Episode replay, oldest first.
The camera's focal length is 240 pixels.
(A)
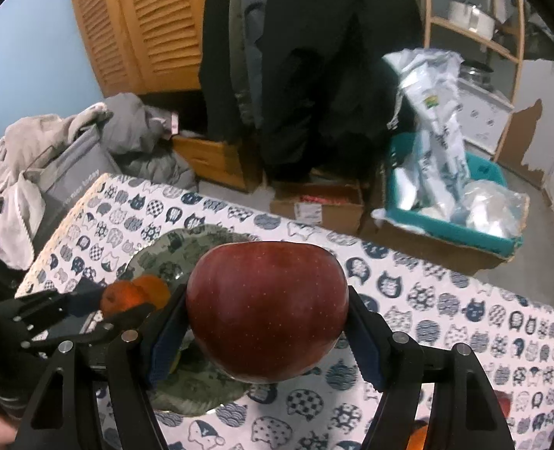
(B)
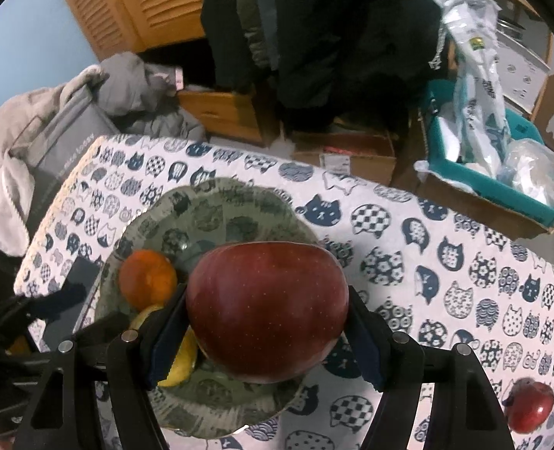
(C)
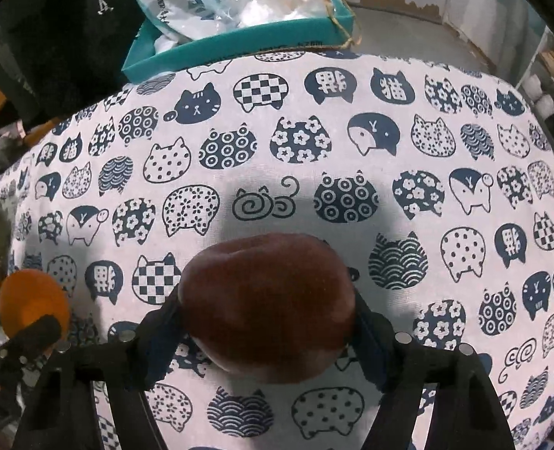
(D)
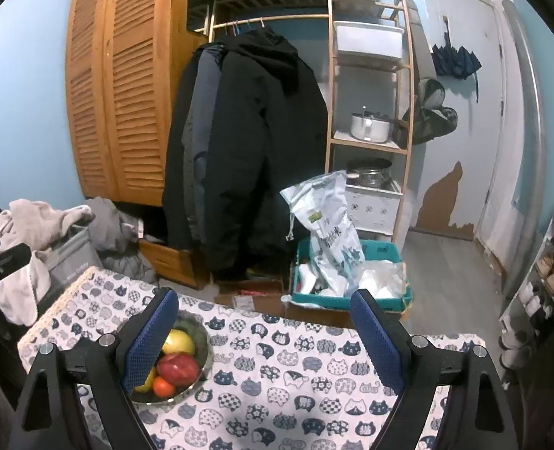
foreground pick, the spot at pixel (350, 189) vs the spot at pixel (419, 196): spot at pixel (350, 189)
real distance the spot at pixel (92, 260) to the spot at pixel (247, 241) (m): 0.561
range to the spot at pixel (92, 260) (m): 0.630
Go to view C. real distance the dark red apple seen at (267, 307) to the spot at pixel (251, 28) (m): 0.331
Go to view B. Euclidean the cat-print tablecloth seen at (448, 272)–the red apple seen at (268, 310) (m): 0.213
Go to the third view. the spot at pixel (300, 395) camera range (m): 0.111
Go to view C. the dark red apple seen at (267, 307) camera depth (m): 0.069
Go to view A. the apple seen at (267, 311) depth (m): 0.081
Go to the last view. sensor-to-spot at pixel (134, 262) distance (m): 0.983
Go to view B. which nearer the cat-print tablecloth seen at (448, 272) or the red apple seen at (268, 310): red apple
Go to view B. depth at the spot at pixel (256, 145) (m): 0.812
